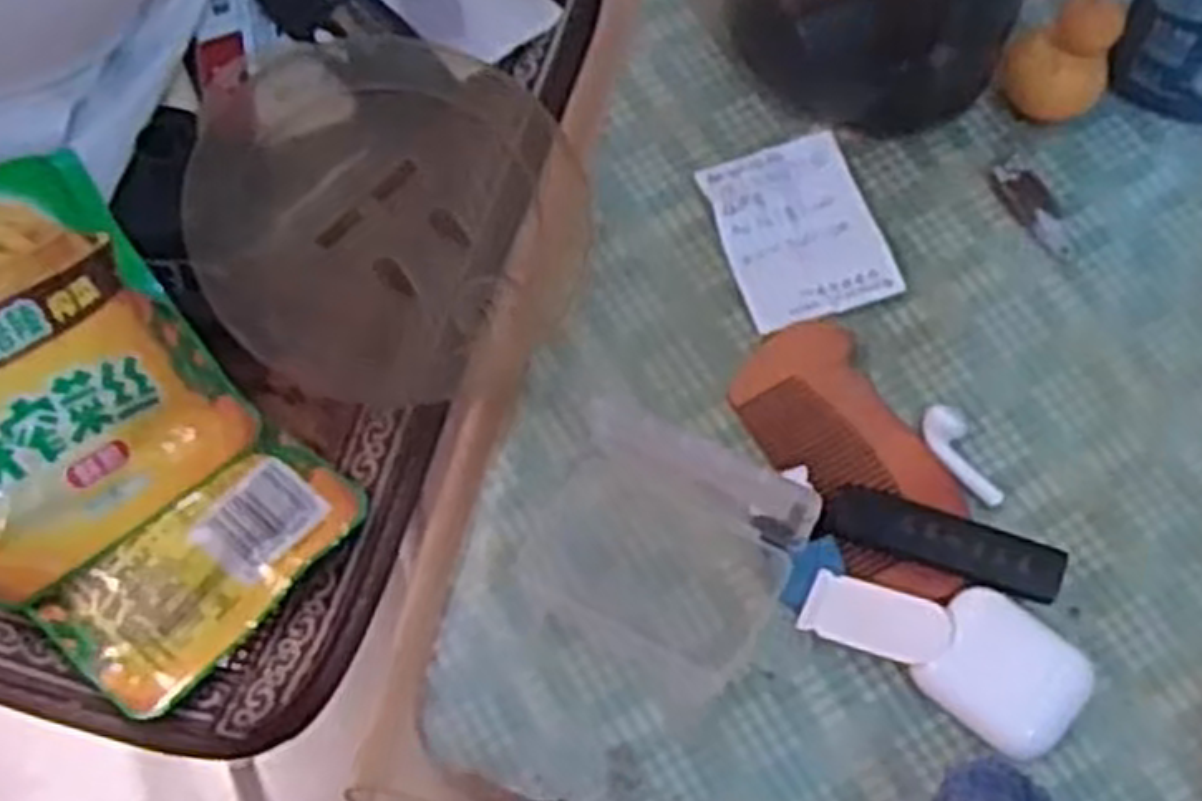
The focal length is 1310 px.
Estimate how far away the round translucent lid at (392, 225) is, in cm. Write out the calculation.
Edges: (180, 212), (533, 212)
Actual span ≈ 13.3 cm
Apparent span = 533 - 180 = 353 px
Distance = focal length * actual span / apparent span = 1310 * 13.3 / 353 = 49.4 cm
